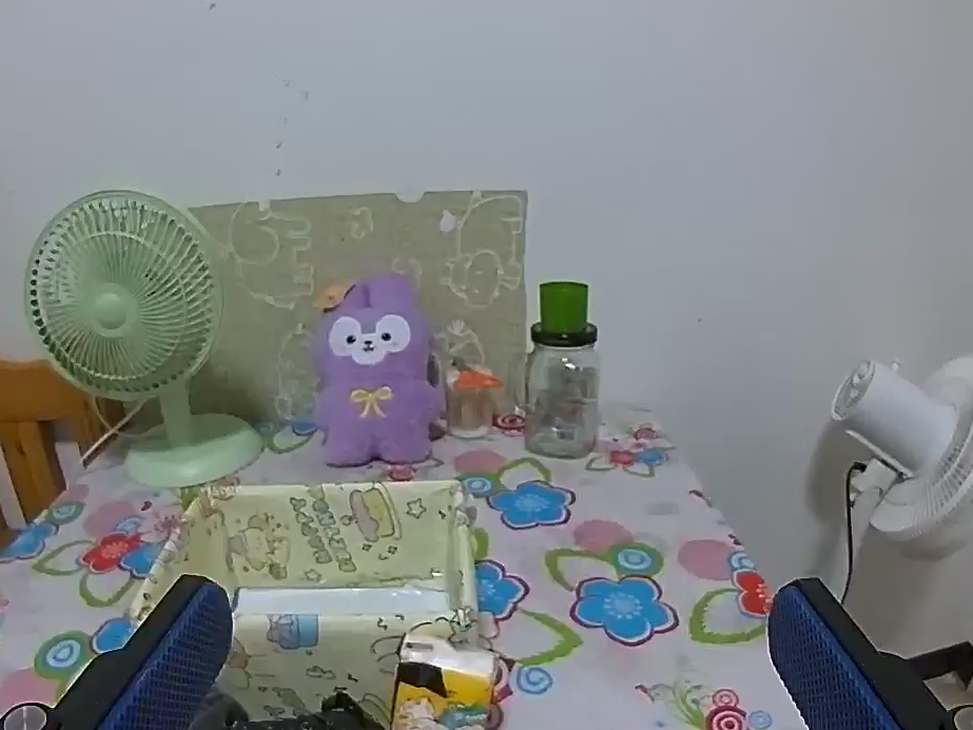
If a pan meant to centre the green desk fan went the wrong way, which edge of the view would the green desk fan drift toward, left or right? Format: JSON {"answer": "left"}
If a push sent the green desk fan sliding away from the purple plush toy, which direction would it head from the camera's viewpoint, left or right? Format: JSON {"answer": "left"}
